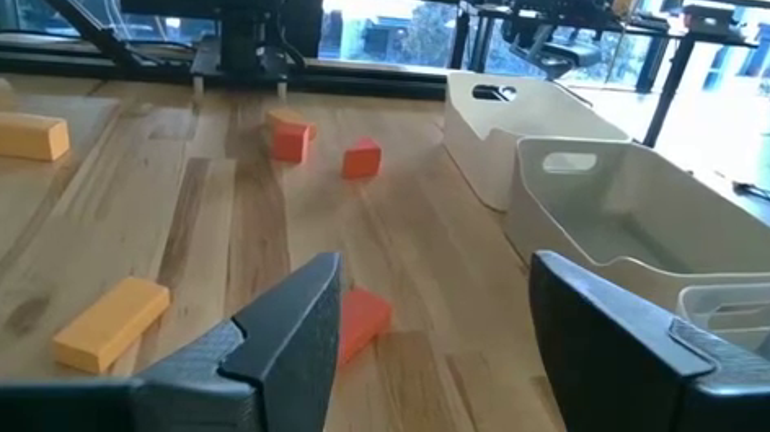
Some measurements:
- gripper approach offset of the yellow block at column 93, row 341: 13.4cm
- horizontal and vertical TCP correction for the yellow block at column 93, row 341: Left 16.8cm and down 12.0cm
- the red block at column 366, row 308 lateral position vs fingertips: Left 2.7cm
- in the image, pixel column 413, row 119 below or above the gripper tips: Above
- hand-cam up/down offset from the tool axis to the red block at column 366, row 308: Down 13.6cm
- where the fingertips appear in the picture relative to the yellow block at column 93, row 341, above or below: Above
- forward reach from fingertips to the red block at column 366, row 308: 18.9cm
